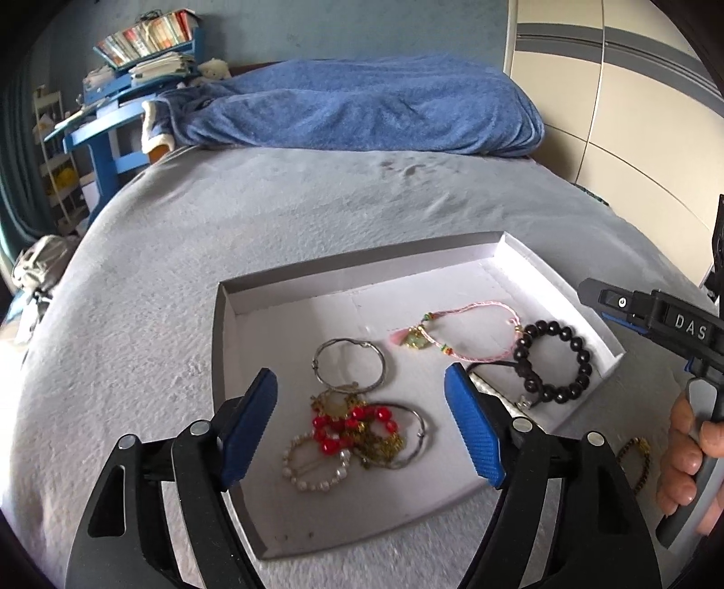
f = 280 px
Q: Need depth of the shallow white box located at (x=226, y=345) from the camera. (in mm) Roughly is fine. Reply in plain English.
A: The shallow white box located at (x=226, y=345) has a depth from the camera of 173 mm.
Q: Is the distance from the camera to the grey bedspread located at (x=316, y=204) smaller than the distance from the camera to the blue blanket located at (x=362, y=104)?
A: yes
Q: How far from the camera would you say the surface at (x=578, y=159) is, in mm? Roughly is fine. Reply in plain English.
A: Along the camera's viewing axis, the surface at (x=578, y=159) is 1030 mm out.
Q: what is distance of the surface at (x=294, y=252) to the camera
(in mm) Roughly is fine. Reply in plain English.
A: The range from the camera to the surface at (x=294, y=252) is 299 mm.
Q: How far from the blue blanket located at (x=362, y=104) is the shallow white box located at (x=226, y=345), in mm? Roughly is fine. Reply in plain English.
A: Measured in 3D, the distance from the shallow white box located at (x=226, y=345) to the blue blanket located at (x=362, y=104) is 826 mm.
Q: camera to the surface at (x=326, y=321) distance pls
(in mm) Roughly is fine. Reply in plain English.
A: Along the camera's viewing axis, the surface at (x=326, y=321) is 220 mm out.
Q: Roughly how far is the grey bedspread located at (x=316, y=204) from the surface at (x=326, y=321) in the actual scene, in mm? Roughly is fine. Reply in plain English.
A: The surface at (x=326, y=321) lies at a distance from the grey bedspread located at (x=316, y=204) of about 232 mm.
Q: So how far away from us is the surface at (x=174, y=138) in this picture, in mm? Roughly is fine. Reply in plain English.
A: The surface at (x=174, y=138) is at a depth of 599 mm.
